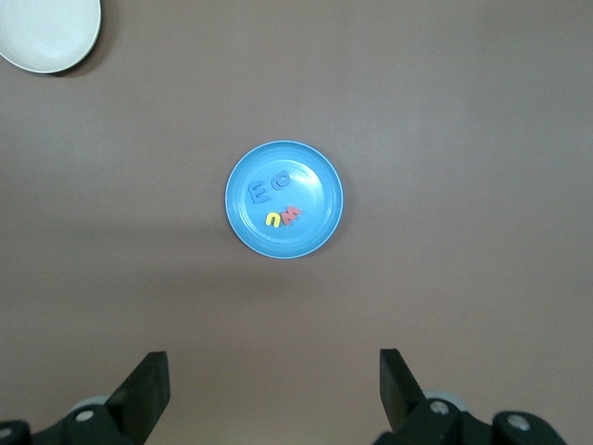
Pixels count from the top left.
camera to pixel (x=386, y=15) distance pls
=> 58.3 cm
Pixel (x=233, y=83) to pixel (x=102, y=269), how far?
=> 40.5 cm
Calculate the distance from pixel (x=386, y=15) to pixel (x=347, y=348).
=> 57.4 cm
